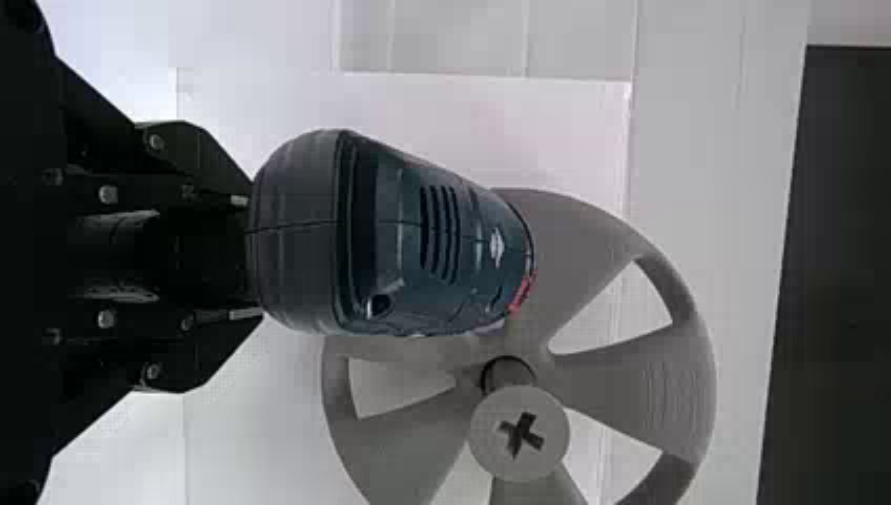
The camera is 41 cm above the tabletop.
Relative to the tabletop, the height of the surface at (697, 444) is 11 cm.
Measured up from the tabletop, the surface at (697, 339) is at 11 cm.
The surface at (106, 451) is 7 cm above the tabletop.
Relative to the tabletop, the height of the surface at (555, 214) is 9 cm.
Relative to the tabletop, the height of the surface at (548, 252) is 10 cm.
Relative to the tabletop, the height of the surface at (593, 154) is 0 cm.
